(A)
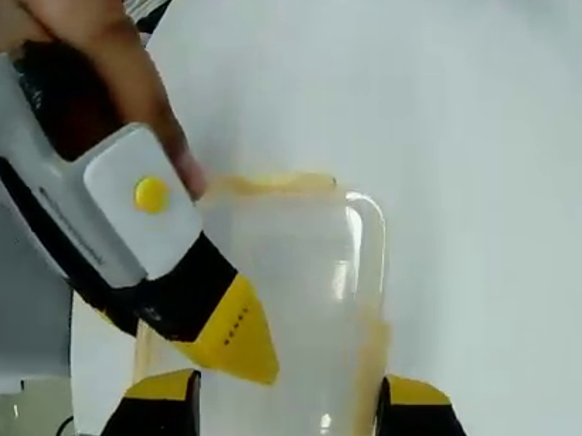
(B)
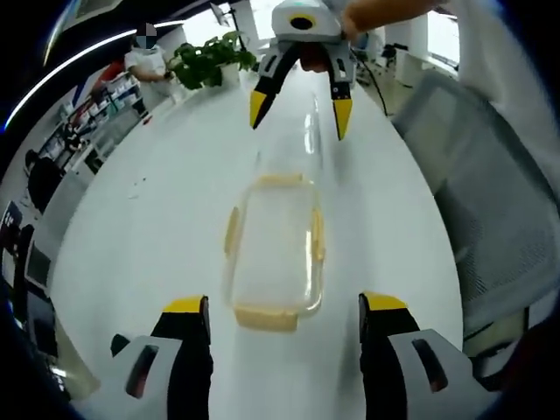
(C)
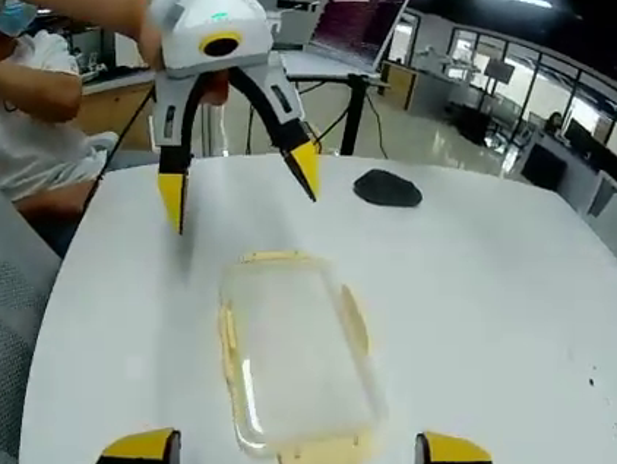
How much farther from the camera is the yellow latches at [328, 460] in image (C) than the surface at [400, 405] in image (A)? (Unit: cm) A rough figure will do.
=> 8
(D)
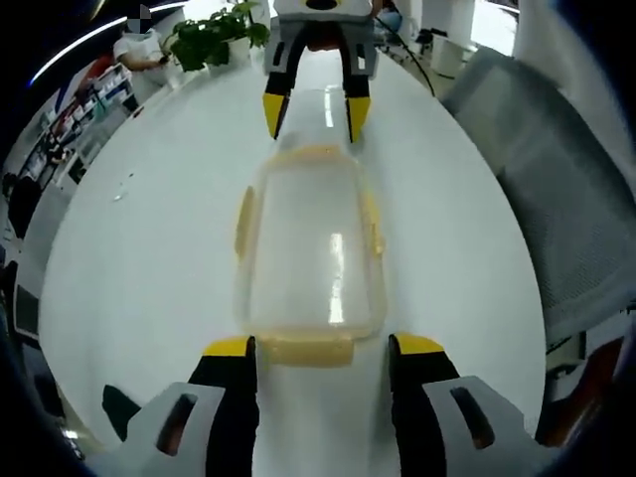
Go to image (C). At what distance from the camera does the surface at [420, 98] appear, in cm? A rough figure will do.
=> 418
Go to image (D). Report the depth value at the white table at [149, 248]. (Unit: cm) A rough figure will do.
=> 18
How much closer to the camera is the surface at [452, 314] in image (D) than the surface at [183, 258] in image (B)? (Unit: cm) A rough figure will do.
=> 9
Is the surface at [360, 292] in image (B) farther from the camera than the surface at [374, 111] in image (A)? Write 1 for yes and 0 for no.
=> 0
